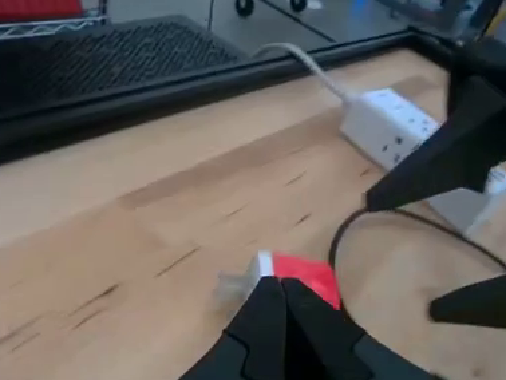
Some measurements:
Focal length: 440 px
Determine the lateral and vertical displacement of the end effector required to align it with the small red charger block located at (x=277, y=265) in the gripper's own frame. Go 0.7 centimeters to the right and 3.2 centimeters down.
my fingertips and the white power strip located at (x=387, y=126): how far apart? I estimate 27.9 centimeters.
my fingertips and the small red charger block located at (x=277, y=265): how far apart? I estimate 9.5 centimeters.
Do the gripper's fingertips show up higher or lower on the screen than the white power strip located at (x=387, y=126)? In the picture, the gripper's fingertips appear lower than the white power strip located at (x=387, y=126).
